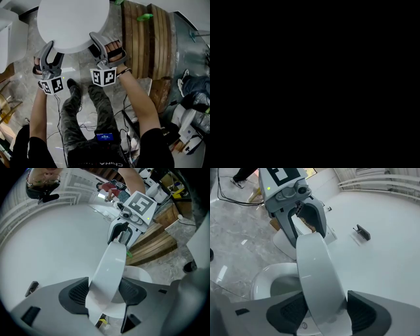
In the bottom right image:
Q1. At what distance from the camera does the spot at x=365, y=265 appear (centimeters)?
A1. ~64.3 centimeters

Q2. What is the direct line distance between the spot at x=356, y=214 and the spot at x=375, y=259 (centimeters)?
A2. ~111.5 centimeters

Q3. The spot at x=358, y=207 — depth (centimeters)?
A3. ~140.8 centimeters

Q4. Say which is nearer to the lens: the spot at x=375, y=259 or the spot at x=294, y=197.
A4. the spot at x=294, y=197

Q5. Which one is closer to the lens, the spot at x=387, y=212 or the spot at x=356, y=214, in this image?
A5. the spot at x=387, y=212

